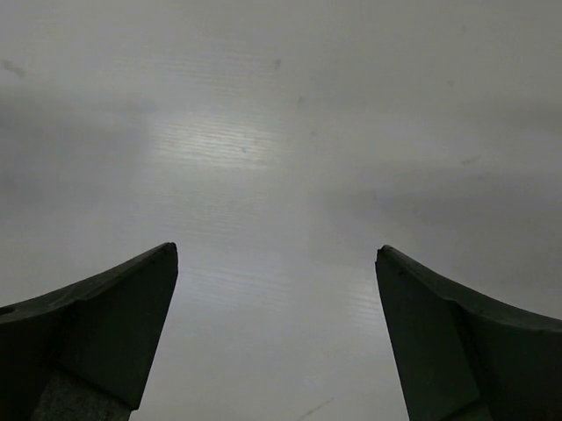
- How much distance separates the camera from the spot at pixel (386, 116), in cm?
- 28.4 centimeters
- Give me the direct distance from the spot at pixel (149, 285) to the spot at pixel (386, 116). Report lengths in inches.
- 9.2 inches
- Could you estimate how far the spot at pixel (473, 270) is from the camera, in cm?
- 29.7 centimeters
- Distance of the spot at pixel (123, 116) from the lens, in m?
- 0.321 meters
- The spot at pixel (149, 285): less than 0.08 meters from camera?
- no
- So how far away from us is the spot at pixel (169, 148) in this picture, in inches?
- 12.6 inches
